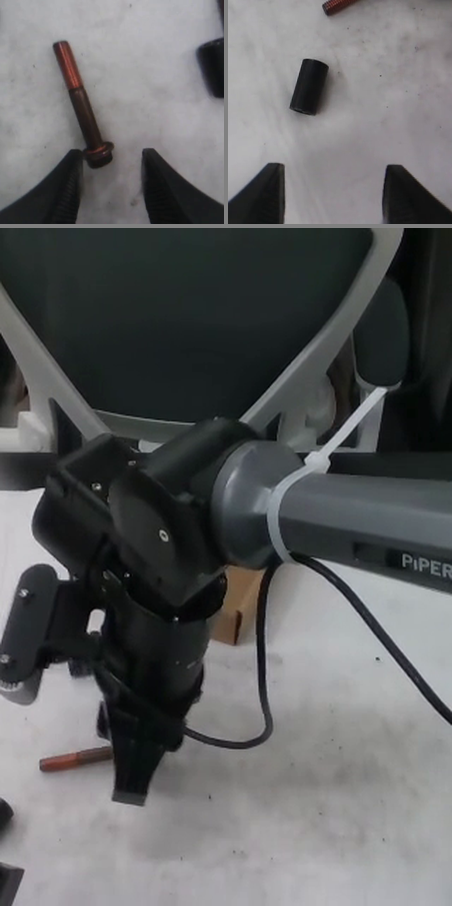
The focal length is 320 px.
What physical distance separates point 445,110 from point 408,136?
0.03m

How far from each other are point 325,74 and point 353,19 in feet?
0.15

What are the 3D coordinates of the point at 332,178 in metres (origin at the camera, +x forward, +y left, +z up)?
(0.208, 0.005, -0.043)

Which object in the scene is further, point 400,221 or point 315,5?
point 315,5

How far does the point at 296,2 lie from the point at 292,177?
0.385 feet

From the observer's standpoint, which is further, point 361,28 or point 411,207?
point 361,28

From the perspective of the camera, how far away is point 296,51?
21.5cm

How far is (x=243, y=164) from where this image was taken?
0.21 m

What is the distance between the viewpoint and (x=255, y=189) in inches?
3.66

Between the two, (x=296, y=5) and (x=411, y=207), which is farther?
(x=296, y=5)

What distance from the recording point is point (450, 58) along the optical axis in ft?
0.72

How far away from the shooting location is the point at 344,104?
214 millimetres

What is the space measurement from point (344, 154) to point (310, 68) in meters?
0.06

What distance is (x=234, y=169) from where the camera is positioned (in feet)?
0.67

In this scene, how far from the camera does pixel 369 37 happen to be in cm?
21.9

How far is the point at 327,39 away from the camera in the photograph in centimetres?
21.7

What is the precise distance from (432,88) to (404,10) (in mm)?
57

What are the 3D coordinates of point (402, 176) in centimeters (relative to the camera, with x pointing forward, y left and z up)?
(10.6, -2.0, -2.1)

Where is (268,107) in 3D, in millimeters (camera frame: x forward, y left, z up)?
(210, 47, 3)

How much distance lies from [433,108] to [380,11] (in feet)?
0.25

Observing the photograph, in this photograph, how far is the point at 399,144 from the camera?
213 mm
